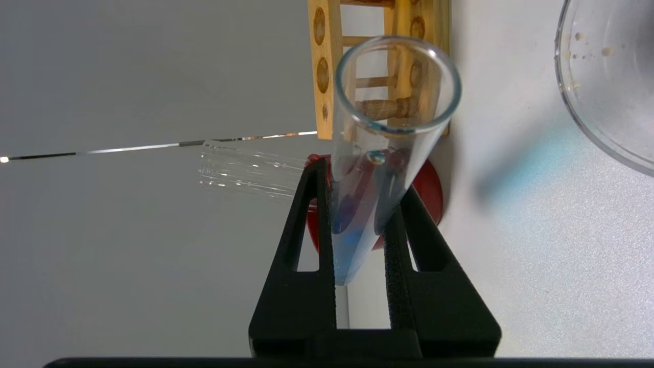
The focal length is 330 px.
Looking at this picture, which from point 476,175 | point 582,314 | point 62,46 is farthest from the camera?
point 62,46

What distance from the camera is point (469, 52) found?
208 millimetres

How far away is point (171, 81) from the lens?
1.200 feet

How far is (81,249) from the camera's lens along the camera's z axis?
366 millimetres

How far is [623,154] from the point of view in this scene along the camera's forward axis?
0.138 metres

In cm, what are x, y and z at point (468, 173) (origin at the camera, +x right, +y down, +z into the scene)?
(9.8, -0.6, 22.3)

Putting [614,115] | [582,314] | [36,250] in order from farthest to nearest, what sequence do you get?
[36,250]
[582,314]
[614,115]

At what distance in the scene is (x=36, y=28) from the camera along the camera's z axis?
31.9cm

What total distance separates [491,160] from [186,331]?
40.9 centimetres

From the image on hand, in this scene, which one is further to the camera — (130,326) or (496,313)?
(130,326)

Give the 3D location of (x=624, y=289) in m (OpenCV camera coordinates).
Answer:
(0.133, 0.048, 0.144)

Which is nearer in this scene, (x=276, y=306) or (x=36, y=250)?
(x=276, y=306)

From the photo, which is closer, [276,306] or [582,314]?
[276,306]

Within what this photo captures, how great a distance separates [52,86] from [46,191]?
110 millimetres

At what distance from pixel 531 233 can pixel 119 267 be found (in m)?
0.412

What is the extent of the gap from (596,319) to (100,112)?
0.439 metres

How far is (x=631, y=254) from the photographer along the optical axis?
14.0 centimetres

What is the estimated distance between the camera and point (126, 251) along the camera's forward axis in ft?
1.249

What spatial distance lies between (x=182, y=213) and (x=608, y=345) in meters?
0.388

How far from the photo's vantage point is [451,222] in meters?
0.246

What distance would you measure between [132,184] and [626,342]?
423 mm

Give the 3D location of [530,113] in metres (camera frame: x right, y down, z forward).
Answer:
(0.110, -0.036, 0.174)

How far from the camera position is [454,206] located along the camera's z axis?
241mm
